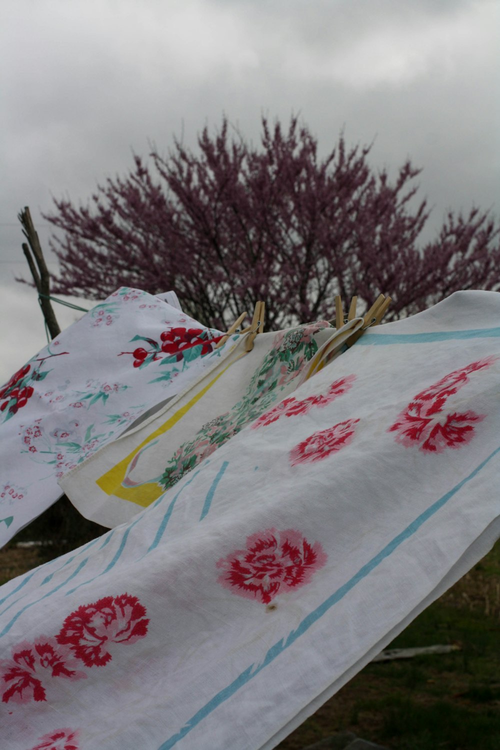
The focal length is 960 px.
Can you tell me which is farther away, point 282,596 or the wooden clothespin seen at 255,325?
The wooden clothespin seen at 255,325
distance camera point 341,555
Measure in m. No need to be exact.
Around 0.89 m
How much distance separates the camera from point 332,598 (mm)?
Around 867 mm
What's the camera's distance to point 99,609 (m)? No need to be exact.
Around 0.89 m
